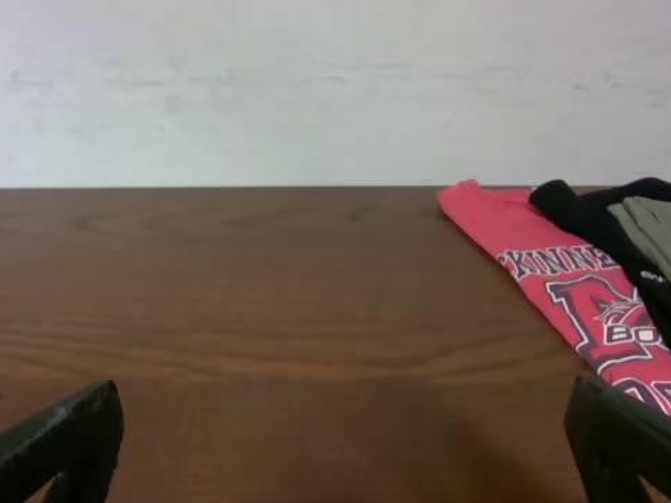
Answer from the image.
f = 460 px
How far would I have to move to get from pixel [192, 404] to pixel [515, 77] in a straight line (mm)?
Just about 491 millimetres.
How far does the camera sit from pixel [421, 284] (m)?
It's roughly 0.418 metres from the lens.
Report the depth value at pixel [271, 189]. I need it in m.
Pixel [271, 189] sits about 0.611 metres away.
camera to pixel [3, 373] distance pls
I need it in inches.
That's 13.1 inches.
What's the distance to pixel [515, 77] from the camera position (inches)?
It's roughly 20.9 inches from the lens.
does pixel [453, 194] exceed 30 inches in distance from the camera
Nope
